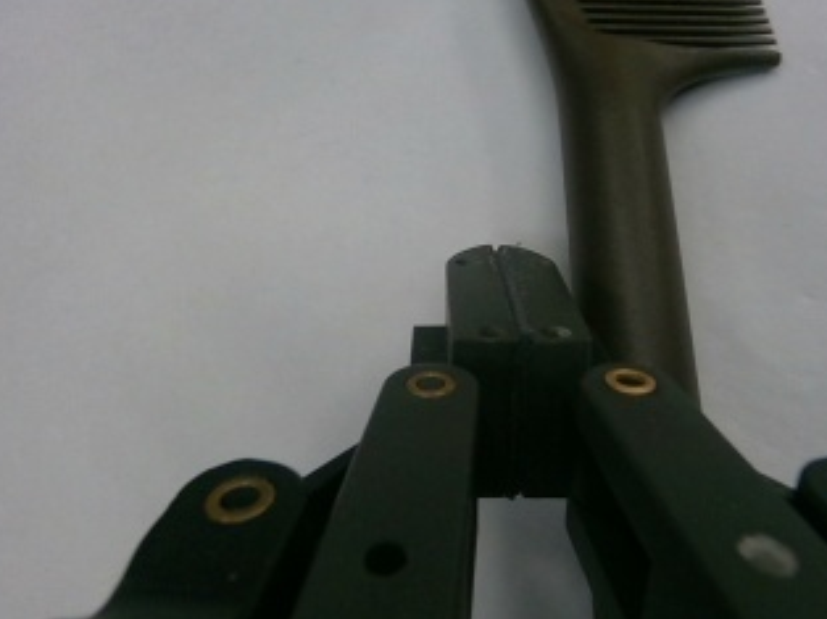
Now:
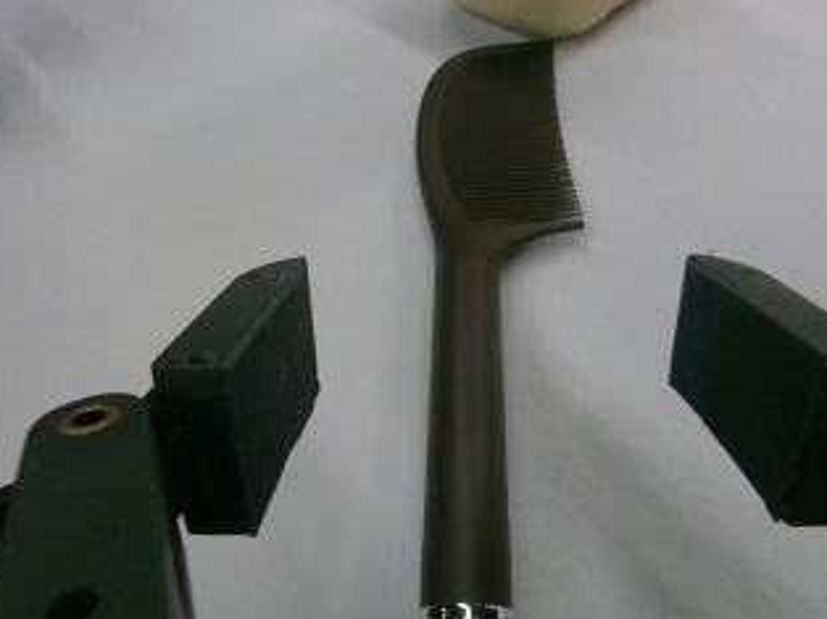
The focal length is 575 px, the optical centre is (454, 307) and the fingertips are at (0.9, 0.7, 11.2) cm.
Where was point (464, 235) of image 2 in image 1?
[601, 62]
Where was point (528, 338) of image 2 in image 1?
[703, 216]
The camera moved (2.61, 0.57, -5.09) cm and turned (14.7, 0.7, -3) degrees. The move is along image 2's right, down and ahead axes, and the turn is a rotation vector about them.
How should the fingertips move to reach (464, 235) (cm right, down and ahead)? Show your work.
In image 1: (601, 62)
Lens distortion: small
Without the rotation = (601, 62) rotated by (-14.7, -0.7, 3) degrees = (592, 230)
Shift in x = 592 - 464 = 128 px
Pixels from centre = 592 - 454 = 138 px
Depth = (focal length * move right - pixels from centre * move ahead) / shift = (575 * 2.61 - 138 * (-5.09)) / 128 = (1500.75 - (-702.42)) / 128 = 2203.17 / 128 = 17.2 cm
Right of the camera = (x - centre x) * depth / focal length = (464 - 454) * 17.2 / 575 = 0.3 cm
Down from the camera = (y - centre y) * depth / focal length = (235 - 307) * 17.2 / 575 = -2.2 cm
Offset = (right, down, depth) - fingertips = (0.3, -2.2, 17.2) - (0.9, 0.7, 11.2) = (-0.6, -2.9, 6.0) cm
Would the fingertips close on that exact spot? no
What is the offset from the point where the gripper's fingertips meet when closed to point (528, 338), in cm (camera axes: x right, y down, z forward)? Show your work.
In image 1: (703, 216)
Lens distortion: small
Without the rotation = (703, 216) rotated by (-14.7, -0.7, 3) degrees = (694, 377)
Shift in x = 694 - 528 = 166 px
Pixels from centre = 694 - 454 = 240 px
Depth = (focal length * move right - pixels from centre * move ahead) / shift = (575 * 2.61 - 240 * (-5.09)) / 166 = (1500.75 - (-1221.6)) / 166 = 2722.35 / 166 = 16.4 cm
Right of the camera = (x - centre x) * depth / focal length = (528 - 454) * 16.4 / 575 = 2.1 cm
Down from the camera = (y - centre y) * depth / focal length = (338 - 307) * 16.4 / 575 = 0.9 cm
Offset = (right, down, depth) - fingertips = (2.1, 0.9, 16.4) - (0.9, 0.7, 11.2) = (1.2, 0.2, 5.2) cm
Would the fingertips close on that exact spot? no
